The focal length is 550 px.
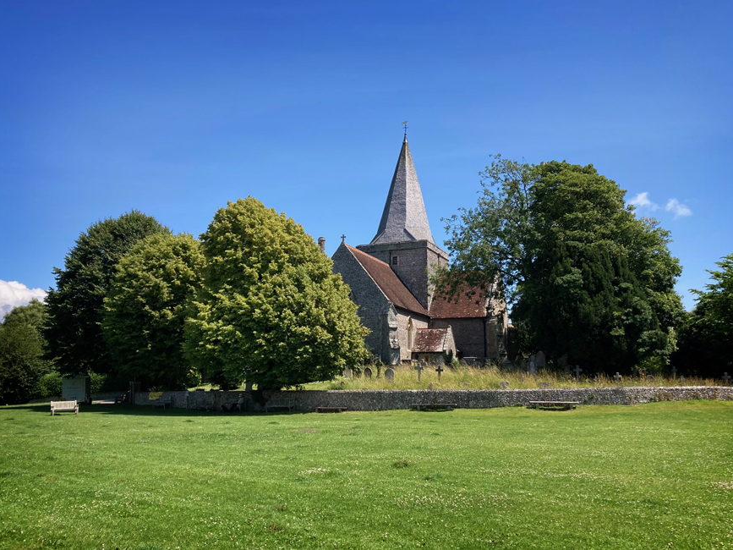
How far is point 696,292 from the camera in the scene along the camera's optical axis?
31.3m

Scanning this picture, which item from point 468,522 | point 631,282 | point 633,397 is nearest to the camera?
point 468,522

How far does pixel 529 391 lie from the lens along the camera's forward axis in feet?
75.1

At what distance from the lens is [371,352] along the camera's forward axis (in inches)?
1518

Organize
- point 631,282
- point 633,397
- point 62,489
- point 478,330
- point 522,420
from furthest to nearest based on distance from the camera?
point 478,330, point 631,282, point 633,397, point 522,420, point 62,489

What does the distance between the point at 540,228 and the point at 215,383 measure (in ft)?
73.1

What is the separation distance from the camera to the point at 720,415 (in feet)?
60.6

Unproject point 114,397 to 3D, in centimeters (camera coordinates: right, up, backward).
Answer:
(-1892, -918, -4169)

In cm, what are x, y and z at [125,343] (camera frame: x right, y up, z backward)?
(-1363, -386, -3139)

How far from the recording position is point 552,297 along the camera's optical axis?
30663 mm

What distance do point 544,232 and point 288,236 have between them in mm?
16100

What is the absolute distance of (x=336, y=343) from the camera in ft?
84.3

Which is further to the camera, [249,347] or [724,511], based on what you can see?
[249,347]

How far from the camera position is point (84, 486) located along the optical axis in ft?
27.8

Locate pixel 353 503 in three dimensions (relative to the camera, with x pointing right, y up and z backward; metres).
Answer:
(-0.17, -3.11, -7.49)

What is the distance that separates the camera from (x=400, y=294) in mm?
43800

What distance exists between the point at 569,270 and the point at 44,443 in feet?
84.7

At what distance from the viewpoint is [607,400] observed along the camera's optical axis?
72.9 feet

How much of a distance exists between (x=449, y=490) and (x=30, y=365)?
3843cm

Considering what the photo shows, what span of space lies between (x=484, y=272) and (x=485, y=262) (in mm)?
697

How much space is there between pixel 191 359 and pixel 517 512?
2275cm

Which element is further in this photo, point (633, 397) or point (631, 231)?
point (631, 231)
